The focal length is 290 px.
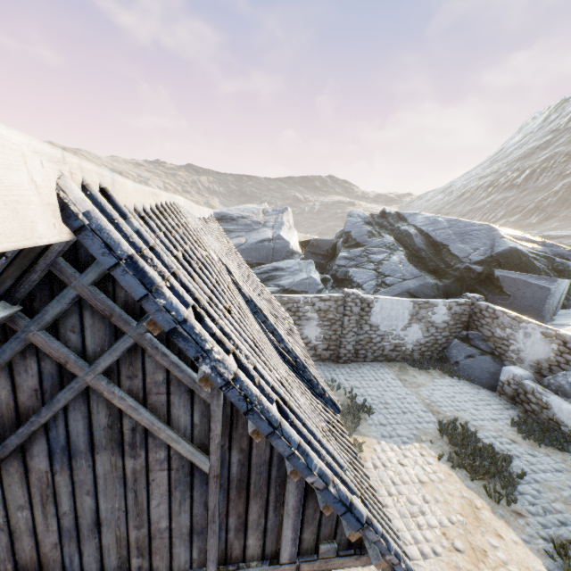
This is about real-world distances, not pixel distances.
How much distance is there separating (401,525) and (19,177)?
26.1 feet

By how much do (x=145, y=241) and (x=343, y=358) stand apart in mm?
11866

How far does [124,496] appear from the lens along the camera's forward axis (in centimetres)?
205

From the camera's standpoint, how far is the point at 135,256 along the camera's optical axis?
1341 mm

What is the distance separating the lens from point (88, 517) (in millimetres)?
2047

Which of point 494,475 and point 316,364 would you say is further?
point 316,364

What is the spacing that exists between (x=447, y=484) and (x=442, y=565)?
2.01 metres

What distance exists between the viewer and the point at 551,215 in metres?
60.7

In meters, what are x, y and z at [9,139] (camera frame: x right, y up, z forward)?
(-0.93, 0.49, 0.96)

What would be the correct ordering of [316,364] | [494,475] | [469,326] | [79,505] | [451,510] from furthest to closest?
[469,326] → [316,364] → [494,475] → [451,510] → [79,505]

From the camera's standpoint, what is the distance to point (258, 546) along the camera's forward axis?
92.6 inches

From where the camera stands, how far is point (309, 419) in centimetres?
256

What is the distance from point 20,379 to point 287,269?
16199 mm

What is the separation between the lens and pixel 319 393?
4395 millimetres

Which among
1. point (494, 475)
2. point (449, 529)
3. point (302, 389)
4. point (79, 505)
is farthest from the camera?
point (494, 475)

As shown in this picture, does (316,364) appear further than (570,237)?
No

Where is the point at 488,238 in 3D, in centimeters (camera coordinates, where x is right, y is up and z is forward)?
(1174, 271, 1652)

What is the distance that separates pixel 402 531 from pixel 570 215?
7871 cm

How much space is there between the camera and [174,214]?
298 centimetres

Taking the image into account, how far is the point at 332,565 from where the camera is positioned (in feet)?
8.08

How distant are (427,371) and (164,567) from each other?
41.3 ft

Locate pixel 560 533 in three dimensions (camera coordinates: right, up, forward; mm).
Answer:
(5750, -5191, 5965)

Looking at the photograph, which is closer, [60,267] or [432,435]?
[60,267]
